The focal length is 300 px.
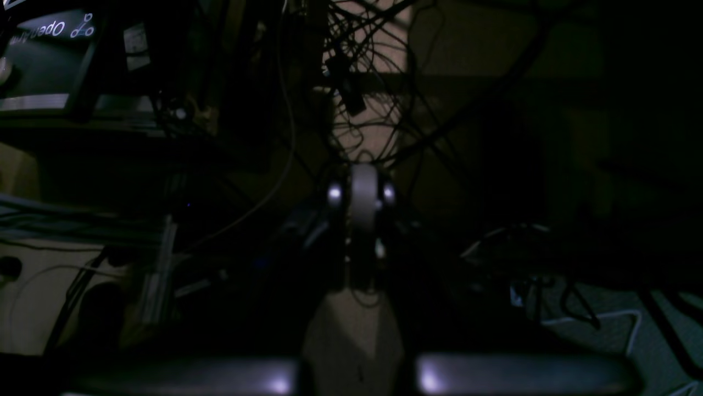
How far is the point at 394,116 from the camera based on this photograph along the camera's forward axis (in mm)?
705

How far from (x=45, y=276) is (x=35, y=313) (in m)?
0.093

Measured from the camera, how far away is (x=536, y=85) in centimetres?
65.2

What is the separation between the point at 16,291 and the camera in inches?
30.37

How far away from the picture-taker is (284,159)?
72.0cm

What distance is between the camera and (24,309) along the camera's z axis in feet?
2.467

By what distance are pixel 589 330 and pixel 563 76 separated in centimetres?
52.5

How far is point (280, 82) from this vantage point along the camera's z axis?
75.2cm

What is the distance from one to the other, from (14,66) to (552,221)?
3.738ft

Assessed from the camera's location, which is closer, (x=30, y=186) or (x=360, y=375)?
(x=360, y=375)

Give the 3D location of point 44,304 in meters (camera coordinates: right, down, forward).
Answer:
(-0.796, 0.263, 0.743)

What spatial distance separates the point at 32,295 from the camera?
2.489ft

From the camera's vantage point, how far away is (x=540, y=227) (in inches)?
22.58

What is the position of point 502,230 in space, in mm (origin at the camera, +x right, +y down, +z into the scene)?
(287, 57, 588)

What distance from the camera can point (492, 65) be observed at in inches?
26.90

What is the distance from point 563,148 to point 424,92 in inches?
12.45

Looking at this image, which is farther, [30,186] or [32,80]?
[30,186]

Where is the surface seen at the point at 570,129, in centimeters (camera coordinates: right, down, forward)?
(44.1, -14.8, 61.4)

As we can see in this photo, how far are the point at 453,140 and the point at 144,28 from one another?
1.951 feet

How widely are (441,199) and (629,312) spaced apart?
40.4 centimetres
